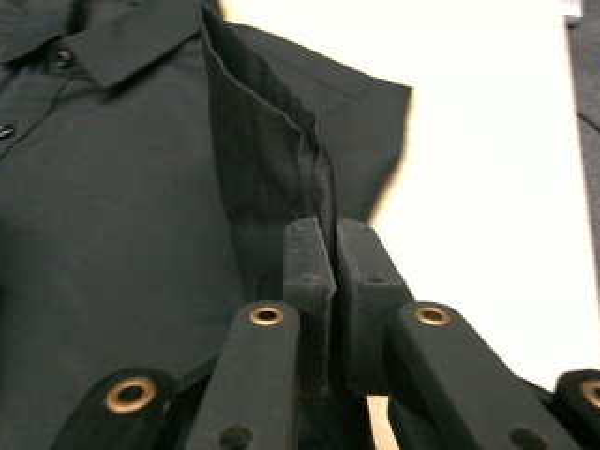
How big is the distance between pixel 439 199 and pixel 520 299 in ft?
0.189

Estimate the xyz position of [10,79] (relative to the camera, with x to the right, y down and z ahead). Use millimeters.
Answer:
(-190, -96, 261)

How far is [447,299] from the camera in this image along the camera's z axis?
0.173m

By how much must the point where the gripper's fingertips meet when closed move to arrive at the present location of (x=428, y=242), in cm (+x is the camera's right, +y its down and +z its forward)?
(5.3, 0.2, 7.6)

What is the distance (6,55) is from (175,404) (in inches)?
12.30

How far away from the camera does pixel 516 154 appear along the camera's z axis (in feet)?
0.714

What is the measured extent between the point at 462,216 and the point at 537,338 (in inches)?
2.42

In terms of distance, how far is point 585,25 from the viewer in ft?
4.839

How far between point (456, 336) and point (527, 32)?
29.1cm

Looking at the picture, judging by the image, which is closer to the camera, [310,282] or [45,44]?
[310,282]

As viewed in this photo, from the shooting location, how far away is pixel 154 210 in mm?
200

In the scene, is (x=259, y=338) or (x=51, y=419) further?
(x=51, y=419)

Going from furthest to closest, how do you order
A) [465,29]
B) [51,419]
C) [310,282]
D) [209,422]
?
[465,29], [51,419], [310,282], [209,422]

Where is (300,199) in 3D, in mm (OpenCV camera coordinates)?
(0, -9, 146)

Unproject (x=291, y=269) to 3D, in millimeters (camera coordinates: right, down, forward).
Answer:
(-2, 9, 83)

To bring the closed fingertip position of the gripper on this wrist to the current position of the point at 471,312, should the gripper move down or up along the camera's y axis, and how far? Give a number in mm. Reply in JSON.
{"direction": "down", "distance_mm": 30}

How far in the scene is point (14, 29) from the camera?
29.1cm

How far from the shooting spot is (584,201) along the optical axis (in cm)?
20.0

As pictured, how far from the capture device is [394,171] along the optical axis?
21.2cm

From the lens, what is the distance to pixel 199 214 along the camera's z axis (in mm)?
198

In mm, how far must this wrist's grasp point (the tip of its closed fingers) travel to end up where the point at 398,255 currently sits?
81

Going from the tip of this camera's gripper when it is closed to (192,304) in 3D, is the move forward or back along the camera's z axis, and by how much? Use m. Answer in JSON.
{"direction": "forward", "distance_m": 0.059}

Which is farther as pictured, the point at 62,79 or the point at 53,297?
the point at 62,79

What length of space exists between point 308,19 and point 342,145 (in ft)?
0.430

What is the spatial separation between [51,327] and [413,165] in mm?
185

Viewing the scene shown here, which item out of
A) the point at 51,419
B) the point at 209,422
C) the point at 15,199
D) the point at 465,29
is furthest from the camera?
the point at 465,29

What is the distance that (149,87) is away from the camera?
0.833 ft
